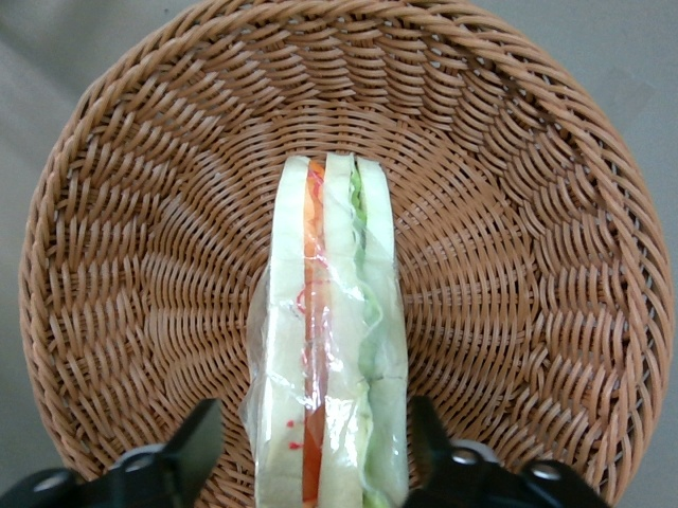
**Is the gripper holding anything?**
The gripper's jaws are open on either side of the wrapped sandwich, and it doesn't appear to be gripping it.

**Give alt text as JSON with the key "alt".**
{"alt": "A sandwich in clear wrapping lies in a round brown woven basket, with black gripper jaws at the bottom edge."}

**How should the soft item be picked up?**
Grip it gently by its sides so the bread isn't squashed and the wrapper doesn't tear.

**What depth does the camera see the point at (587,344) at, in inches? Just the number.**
7.1

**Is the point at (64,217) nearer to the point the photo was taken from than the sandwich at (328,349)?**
No

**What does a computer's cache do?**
It keeps copies of recently or often used data close at hand so they can be reached faster.

